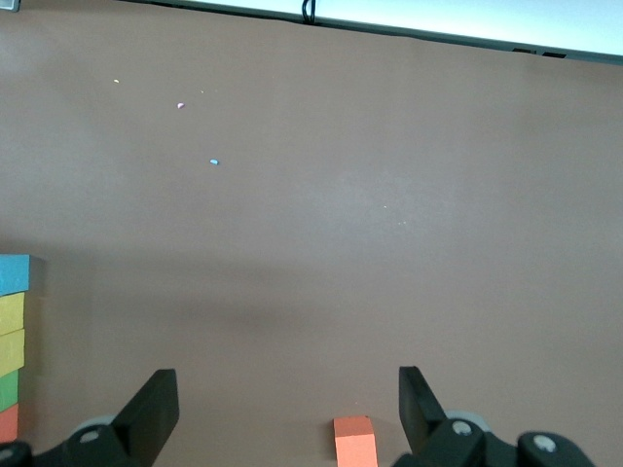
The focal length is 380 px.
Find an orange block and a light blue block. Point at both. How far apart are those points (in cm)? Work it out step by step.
Orange block: pixel (355, 445), depth ≈ 56.8 cm
Light blue block: pixel (14, 265), depth ≈ 58.5 cm
Difference in the image plane ≈ 59.9 cm
Depth difference = 58.5 - 56.8 = 1.7 cm
Straight-line distance = √(difference in the image plane² + depth difference²) = √(59.9² + 1.7²) = 59.9 cm
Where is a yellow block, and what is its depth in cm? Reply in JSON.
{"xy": [12, 304], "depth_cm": 59.4}
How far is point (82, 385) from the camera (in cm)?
62.0
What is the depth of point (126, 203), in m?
0.613
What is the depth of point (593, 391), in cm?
62.3
